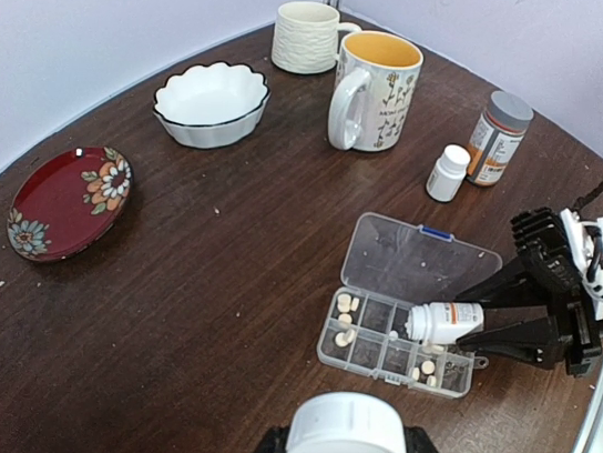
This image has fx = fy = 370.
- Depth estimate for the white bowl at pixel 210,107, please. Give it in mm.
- 428 mm
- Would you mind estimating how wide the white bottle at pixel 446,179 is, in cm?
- 3.3 cm
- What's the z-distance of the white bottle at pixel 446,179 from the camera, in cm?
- 37.5 cm
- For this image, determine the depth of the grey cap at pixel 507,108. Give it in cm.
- 34.4 cm
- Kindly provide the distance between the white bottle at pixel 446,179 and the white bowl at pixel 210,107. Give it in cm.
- 30.0 cm
